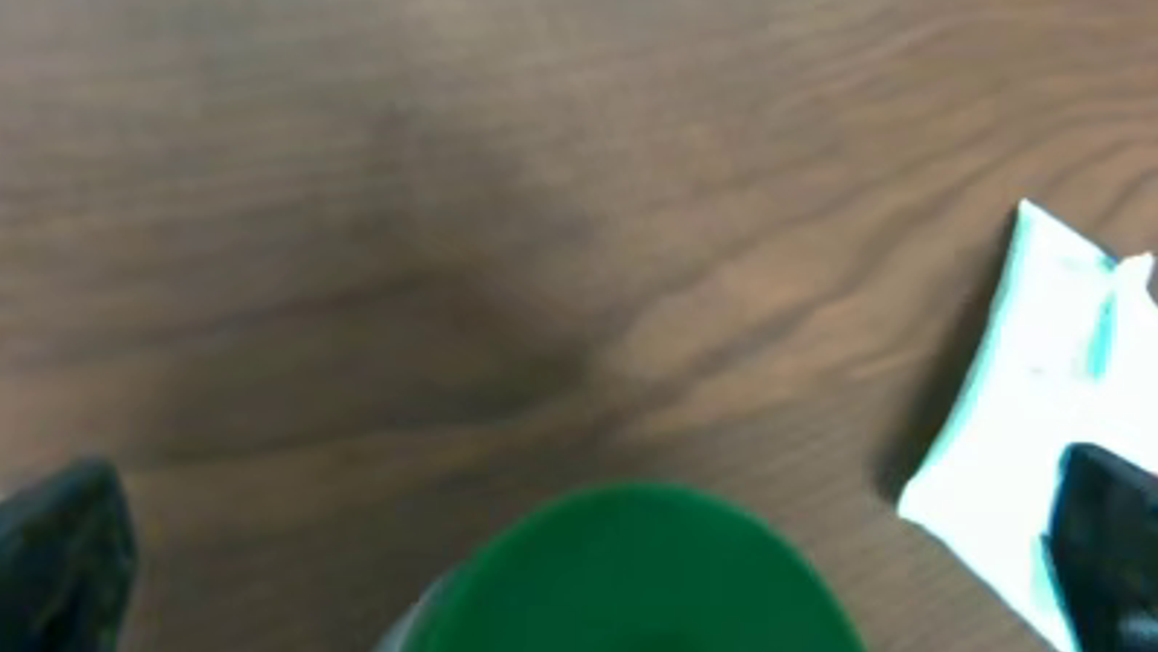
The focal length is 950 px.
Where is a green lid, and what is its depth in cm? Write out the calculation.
Pixel: (635, 609)
Edges: (429, 603), (836, 603)
Size in the image = 836 - 429 = 407 px
True size ~ 5.8 cm
Distance from the camera = focal length * true size / size in the image = 950 * 5.8 / 407 = 13.5 cm
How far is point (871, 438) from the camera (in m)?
0.251
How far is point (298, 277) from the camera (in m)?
0.226
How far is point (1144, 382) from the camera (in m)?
0.261
